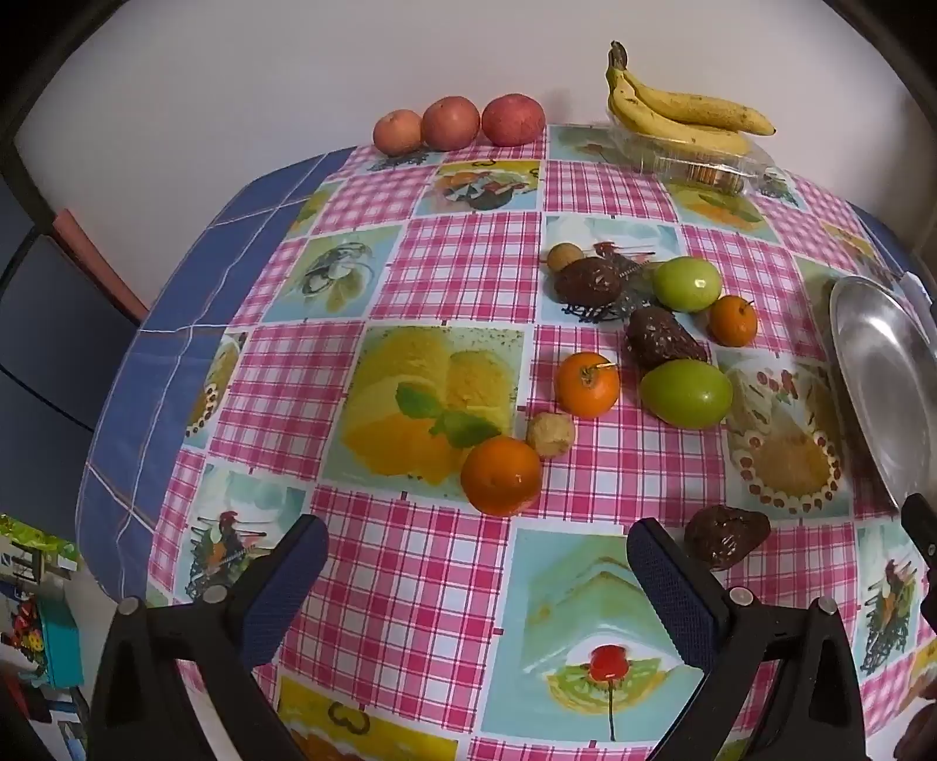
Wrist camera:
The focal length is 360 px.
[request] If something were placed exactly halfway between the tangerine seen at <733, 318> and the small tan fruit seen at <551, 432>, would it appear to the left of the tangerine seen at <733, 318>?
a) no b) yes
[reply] b
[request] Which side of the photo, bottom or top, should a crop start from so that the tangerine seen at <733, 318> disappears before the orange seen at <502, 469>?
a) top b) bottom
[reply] a
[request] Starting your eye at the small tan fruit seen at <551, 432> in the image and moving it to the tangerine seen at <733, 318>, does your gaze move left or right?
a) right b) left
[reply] a
